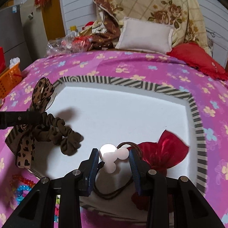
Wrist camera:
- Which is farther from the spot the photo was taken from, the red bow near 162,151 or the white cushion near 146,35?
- The white cushion
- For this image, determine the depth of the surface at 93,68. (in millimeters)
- 357 mm
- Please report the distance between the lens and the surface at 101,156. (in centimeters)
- 11.7 cm
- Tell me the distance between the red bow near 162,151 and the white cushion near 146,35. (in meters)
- 0.819 m
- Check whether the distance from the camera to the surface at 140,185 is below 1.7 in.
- No
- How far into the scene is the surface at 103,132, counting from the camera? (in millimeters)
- 173 mm
